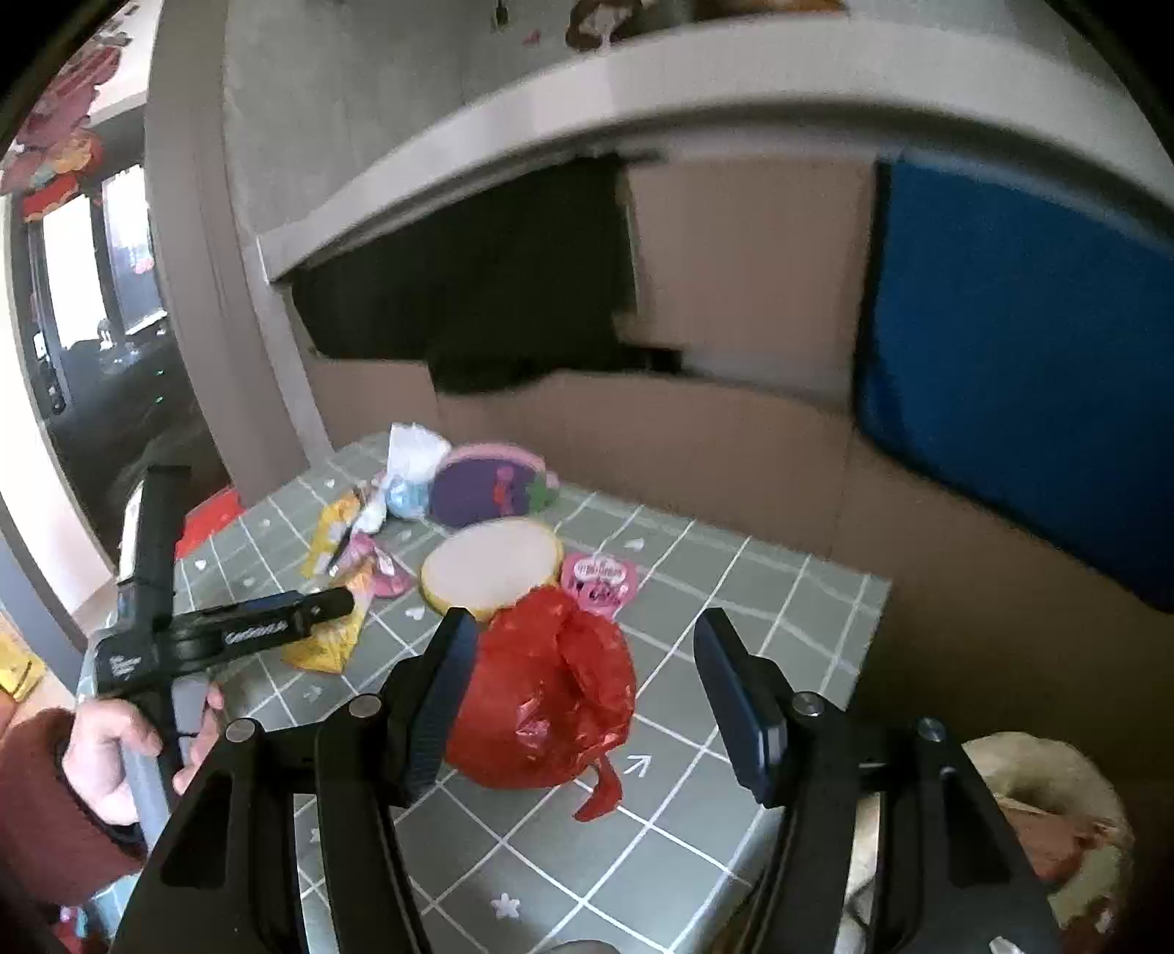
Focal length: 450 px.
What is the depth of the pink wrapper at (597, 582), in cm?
29.4
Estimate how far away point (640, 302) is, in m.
0.290
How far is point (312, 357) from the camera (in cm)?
70.9
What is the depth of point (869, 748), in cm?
6.3
